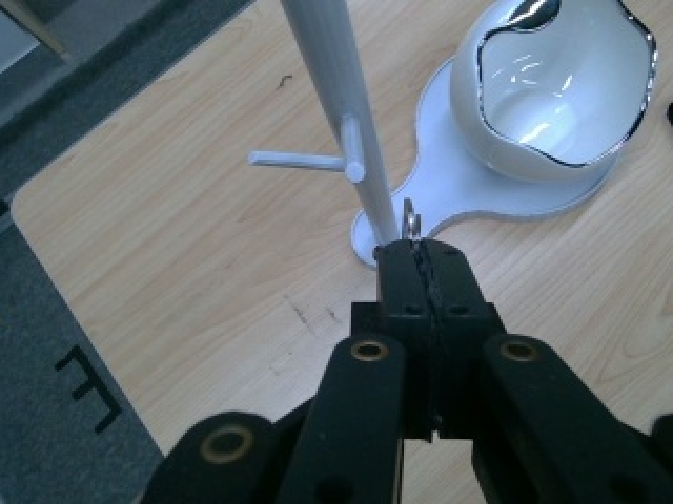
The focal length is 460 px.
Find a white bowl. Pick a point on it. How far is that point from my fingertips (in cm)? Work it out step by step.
Where the fingertips would meet: at (409, 282), depth ≈ 11.4 cm
White bowl: at (554, 61), depth ≈ 35.5 cm
Ahead = object depth - fingertip depth = 35.5 - 11.4 = 24.1 cm
Right of the fingertips ≈ 13.4 cm
Down from the fingertips ≈ -15.6 cm
Total distance = sqrt(ahead^2 + right^2 + down^2) = sqrt(24.1^2 + 13.4^2 + (-15.6)^2) = 31.7 cm
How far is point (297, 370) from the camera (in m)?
0.354
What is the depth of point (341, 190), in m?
0.392
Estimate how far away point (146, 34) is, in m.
1.216
